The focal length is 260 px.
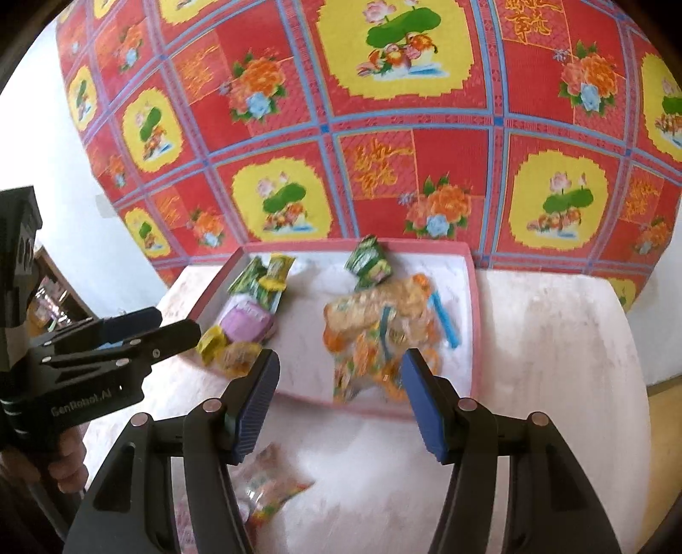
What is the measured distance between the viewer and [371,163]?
8.51 inches

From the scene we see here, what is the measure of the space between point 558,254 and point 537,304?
0.071 meters

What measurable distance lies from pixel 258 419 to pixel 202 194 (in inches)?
11.67

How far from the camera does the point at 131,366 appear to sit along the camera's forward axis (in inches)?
3.43

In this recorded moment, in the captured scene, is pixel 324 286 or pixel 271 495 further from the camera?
pixel 324 286

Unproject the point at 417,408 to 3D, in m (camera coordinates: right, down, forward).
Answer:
(0.029, 0.048, 0.090)

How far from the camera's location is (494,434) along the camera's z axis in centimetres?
5.7

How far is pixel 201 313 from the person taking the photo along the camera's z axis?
0.271 metres

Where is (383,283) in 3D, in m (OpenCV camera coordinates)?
(0.039, -0.002, 0.241)

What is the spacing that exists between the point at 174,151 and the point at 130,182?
0.133 meters

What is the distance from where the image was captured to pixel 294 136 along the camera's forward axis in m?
0.211

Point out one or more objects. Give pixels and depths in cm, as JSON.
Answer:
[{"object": "pink-rimmed tray", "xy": [475, 324], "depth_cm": 18.5}, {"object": "purple pack", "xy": [247, 322], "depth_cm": 24.7}, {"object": "green pack", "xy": [368, 261], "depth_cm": 23.8}, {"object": "loose colourful snack pack", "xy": [269, 486], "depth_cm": 14.8}]

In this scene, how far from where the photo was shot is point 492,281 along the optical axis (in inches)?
9.49

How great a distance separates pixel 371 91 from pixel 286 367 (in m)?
0.246

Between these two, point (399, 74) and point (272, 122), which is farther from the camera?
point (272, 122)

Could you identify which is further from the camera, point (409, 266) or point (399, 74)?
point (409, 266)

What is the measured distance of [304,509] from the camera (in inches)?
5.21

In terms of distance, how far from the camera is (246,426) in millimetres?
72
